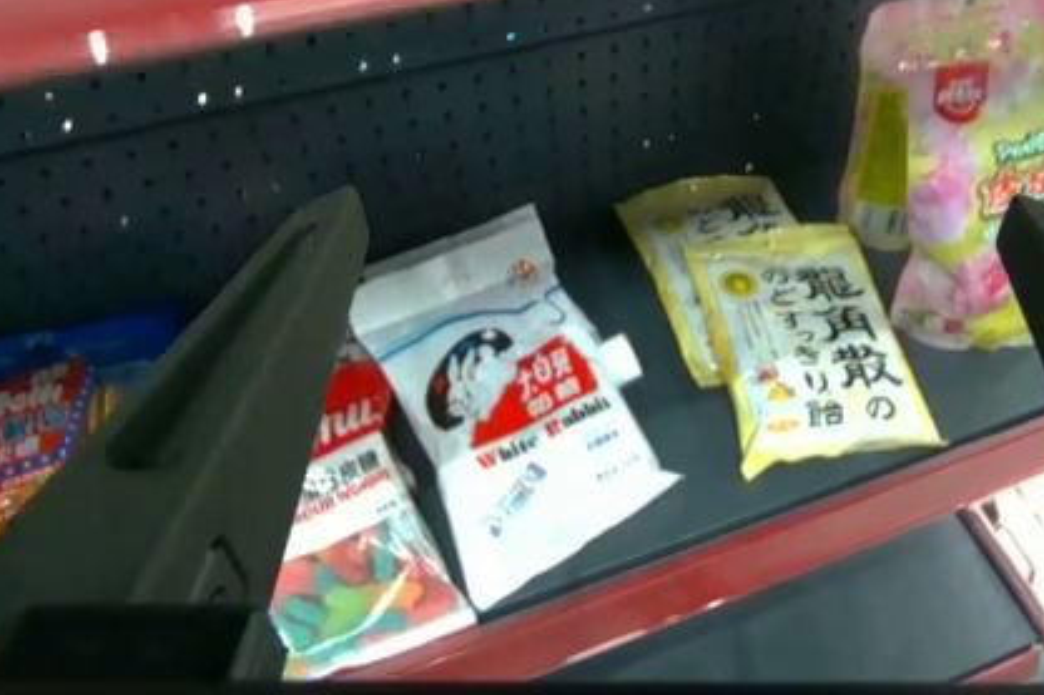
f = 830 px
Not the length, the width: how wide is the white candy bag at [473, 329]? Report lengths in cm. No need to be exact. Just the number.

12

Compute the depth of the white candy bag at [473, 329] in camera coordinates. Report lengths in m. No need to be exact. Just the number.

0.53

